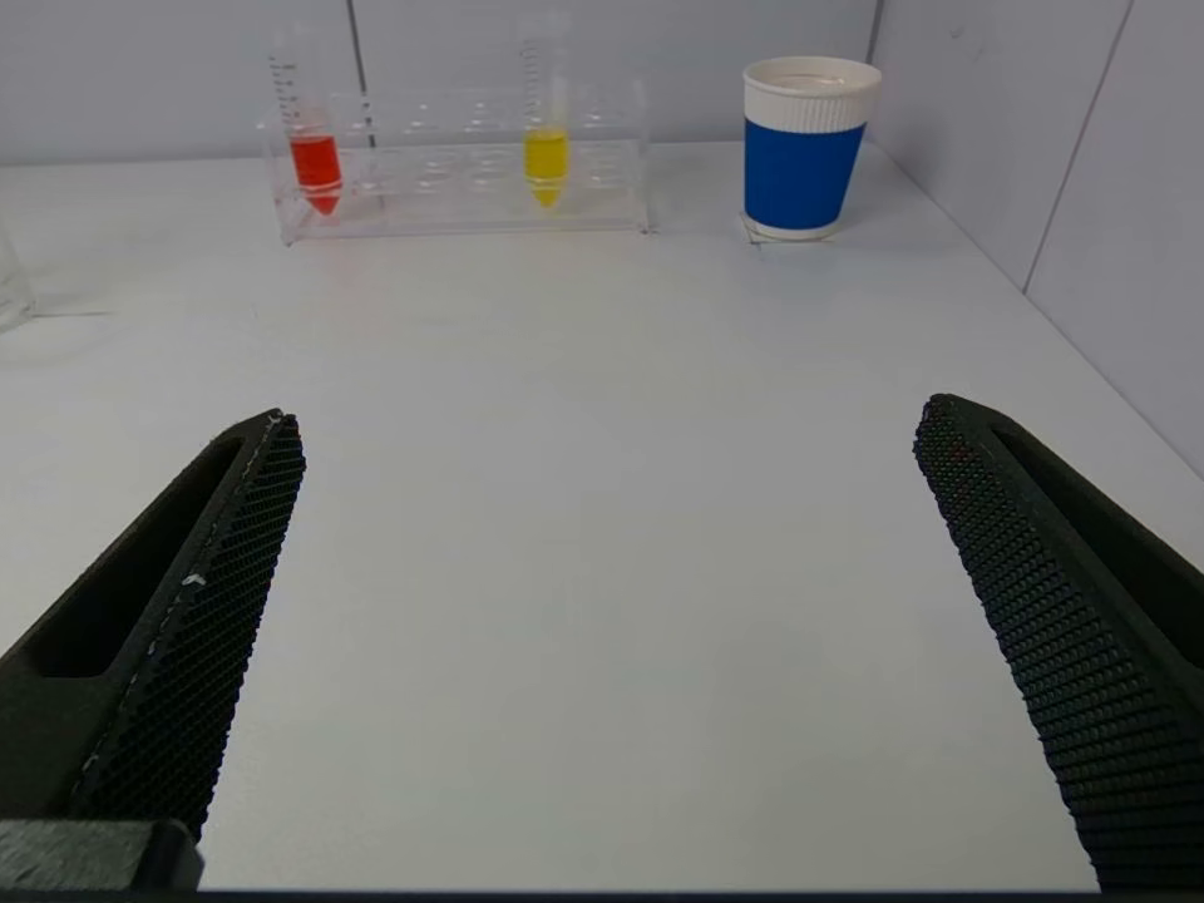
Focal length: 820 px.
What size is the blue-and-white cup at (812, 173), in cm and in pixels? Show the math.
Actual size ≈ 10.8 cm
Edge pixels: (812, 57), (812, 238)
Apparent size = 238 - 57 = 181 px
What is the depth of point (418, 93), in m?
0.646
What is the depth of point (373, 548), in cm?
30.7
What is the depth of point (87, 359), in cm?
42.3
